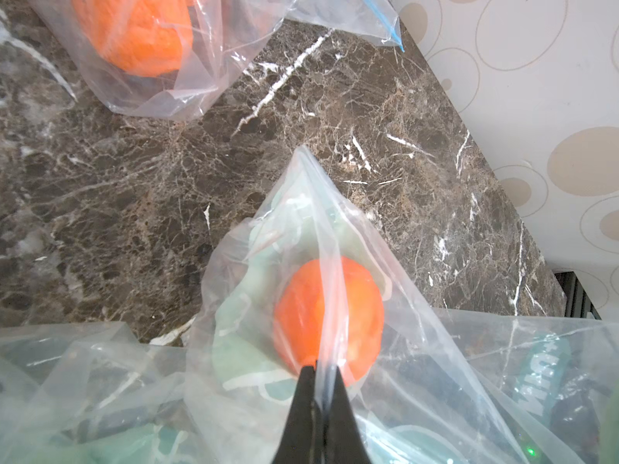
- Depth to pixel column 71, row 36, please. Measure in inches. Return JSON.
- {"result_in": 7.0}
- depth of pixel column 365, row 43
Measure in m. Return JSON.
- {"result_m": 0.331}
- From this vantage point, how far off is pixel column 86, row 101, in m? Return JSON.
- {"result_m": 0.175}
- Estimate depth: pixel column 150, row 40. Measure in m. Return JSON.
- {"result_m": 0.148}
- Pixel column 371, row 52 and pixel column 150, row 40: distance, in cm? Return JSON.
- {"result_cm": 27.7}
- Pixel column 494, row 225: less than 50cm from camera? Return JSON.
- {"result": true}
